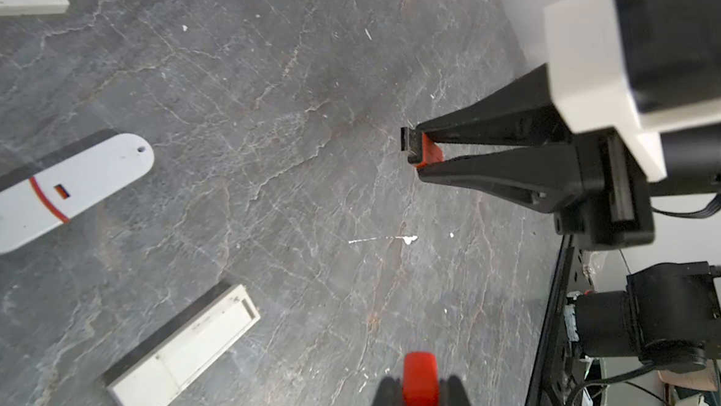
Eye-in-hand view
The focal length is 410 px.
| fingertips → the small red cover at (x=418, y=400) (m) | 0.007 |
